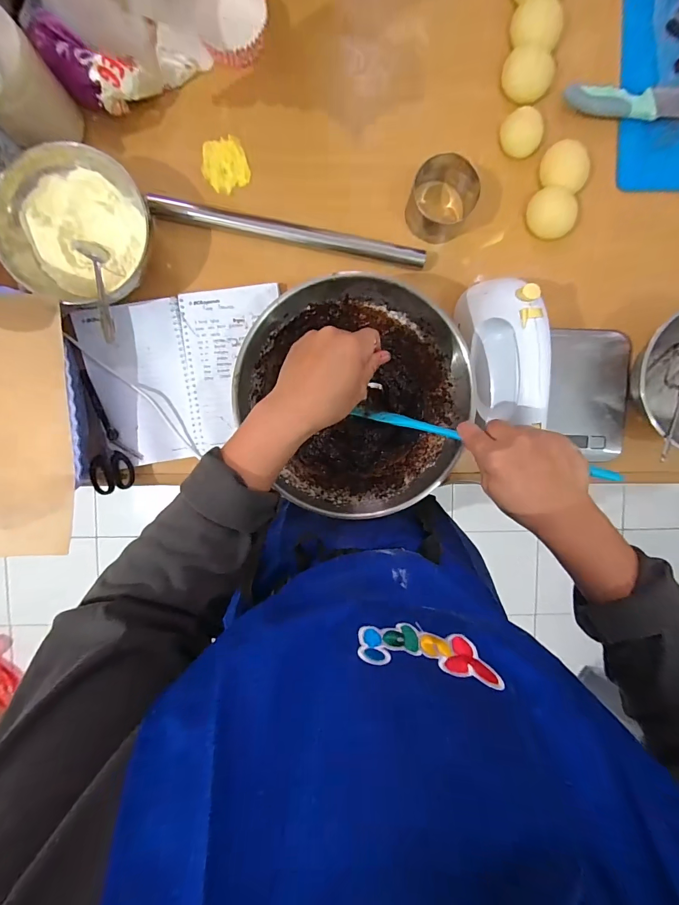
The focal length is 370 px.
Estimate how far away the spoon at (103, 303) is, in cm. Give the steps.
Edges: (80, 241), (113, 341)
True span parallel to the image plane ~ 12.1 cm
Apparent span = sqrt((113 - 80)**2 + (341 - 241)**2) = 105 px
Depth = focal length * true span / apparent span = 370 * 12.1 / 105 = 42.6 cm
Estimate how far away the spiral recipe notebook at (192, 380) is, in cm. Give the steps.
Edges: (70, 313), (262, 313)
True span parallel to the image plane ~ 25.2 cm
Apparent span = 262 - 70 = 192 px
Depth = focal length * true span / apparent span = 370 * 25.2 / 192 = 48.6 cm
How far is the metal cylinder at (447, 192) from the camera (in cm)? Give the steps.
Edges: (442, 153), (442, 243)
True span parallel to the image plane ~ 11.5 cm
Apparent span = 243 - 153 = 90 px
Depth = focal length * true span / apparent span = 370 * 11.5 / 90 = 47.3 cm
